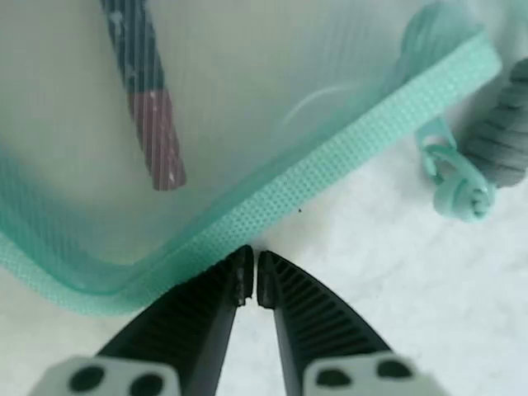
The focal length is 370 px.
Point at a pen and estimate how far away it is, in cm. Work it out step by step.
Position in the image: (143, 91)
Edge pixels: (128, 97), (166, 87)
Size in pixels = √((166 − 128)² + (97 − 87)²) = 39 px
Actual size ≈ 1.0 cm
Depth = focal length × actual size ÷ size in pixels = 370 × 1.0 ÷ 39 = 9.5 cm
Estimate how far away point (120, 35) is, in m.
0.096
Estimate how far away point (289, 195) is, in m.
0.095
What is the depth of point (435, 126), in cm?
11.8
